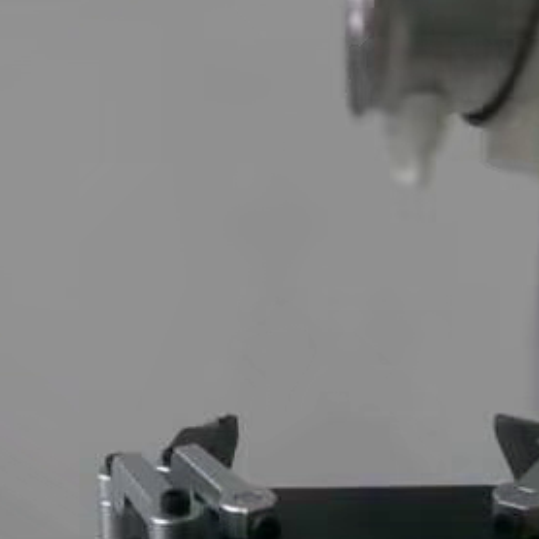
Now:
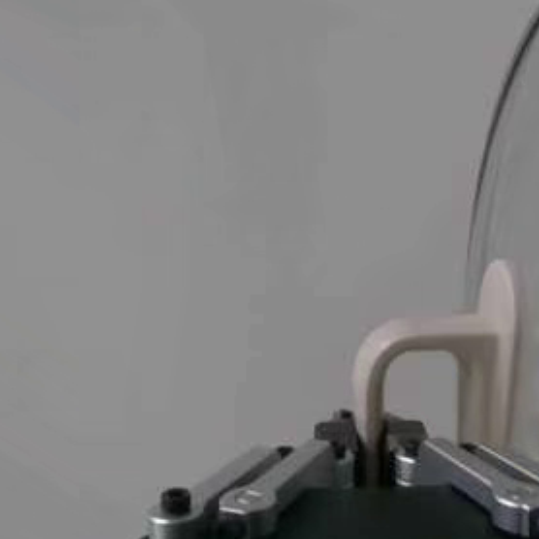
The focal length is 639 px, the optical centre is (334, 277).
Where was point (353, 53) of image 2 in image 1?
out of view
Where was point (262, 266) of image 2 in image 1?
[111, 8]
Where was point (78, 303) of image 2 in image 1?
out of view
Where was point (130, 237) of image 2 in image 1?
out of view
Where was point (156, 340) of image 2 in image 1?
[22, 77]
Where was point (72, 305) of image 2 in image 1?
out of view
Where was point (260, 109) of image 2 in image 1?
out of view
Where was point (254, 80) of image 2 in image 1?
out of view
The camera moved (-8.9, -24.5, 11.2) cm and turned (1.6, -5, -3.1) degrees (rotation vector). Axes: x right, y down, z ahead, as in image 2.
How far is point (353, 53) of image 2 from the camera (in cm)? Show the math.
Match in image 1: out of view, so can't triangulate
Depth: about 51.1 cm
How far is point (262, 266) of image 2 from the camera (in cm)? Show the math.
Match in image 1: (111, 8)
Lens distortion: small
With the camera's turn undone = (111, 8) rotated by (-1.6, 5, 3.1) degrees = (188, 25)
Disparity in y = 25 - 266 = -241 px
Pixels from centre = 25 - 277 = -252 px
Depth = (focal length * move down - pixels from centre * move ahead) / disparity = (639 * (-24.5) - (-252) * 11.2) / (-241) = (-15655.5 - (-2822.4)) / (-241) = -12833.1 / (-241) = 53.2 cm
